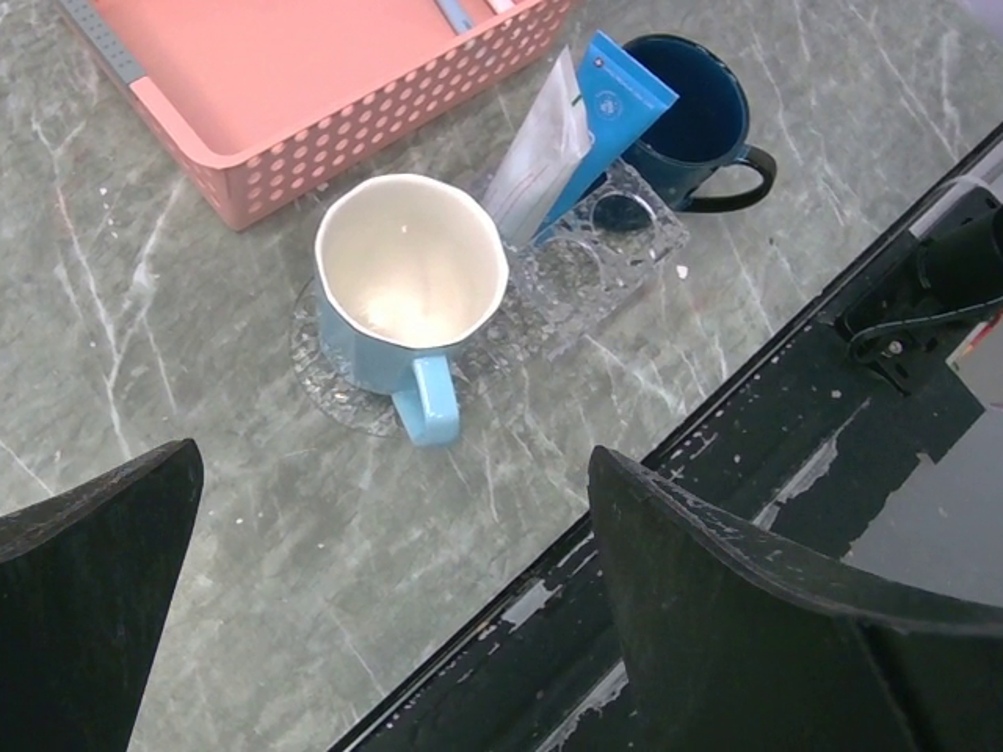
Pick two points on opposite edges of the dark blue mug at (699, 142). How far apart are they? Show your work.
Actual span ~ 9.8 cm
Edges: (699, 212), (701, 46)
Span in pixels = sqrt((701 - 699)**2 + (212 - 46)**2) = 166 px
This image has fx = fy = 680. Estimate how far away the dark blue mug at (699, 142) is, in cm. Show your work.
Depth = focal length * actual span / span in pixels = 680 * 9.8 / 166 = 40.1 cm
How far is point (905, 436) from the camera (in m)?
0.444
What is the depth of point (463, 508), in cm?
37.9
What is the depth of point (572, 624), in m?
0.371
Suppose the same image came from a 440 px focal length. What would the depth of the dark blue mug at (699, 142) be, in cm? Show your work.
Depth = focal length * actual span / span in pixels = 440 * 9.8 / 166 = 26.0 cm
